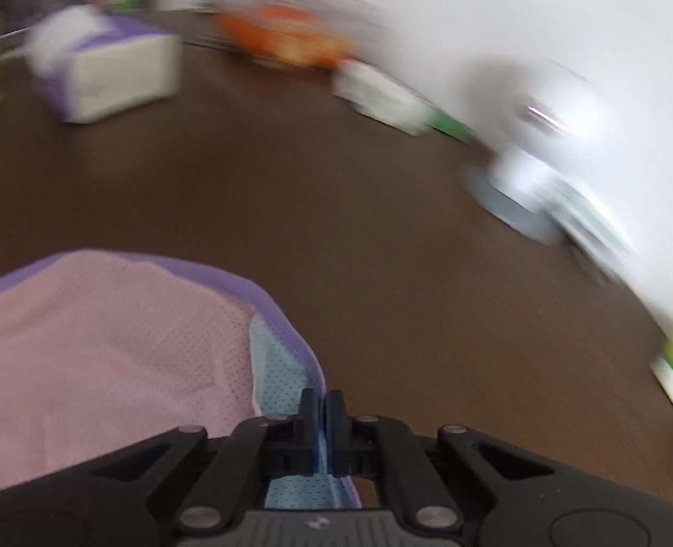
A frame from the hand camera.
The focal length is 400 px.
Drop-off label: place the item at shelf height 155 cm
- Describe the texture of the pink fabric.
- The pink fabric has a mesh-like texture with tiny dots or holes.
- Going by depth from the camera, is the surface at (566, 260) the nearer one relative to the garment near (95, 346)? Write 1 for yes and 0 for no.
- 0
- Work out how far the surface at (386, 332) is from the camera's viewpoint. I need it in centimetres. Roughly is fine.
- 21 centimeters
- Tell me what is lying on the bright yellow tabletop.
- The tabletop is dark brown, not yellow
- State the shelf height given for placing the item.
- 155 cm
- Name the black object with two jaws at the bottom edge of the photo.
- A robot gripper
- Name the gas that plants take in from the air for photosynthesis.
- Carbon dioxide
